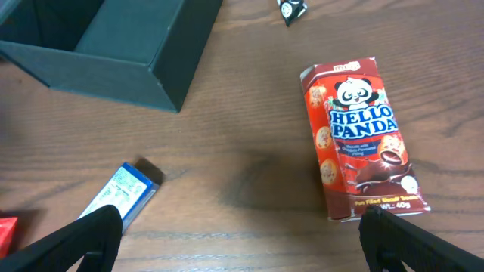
Before grasping the Hello Panda box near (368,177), should you move the gripper right? Reply YES or NO.
=> YES.
How far to go forward till I'm level with the Hello Panda box?
=> Approximately 0.089 m.
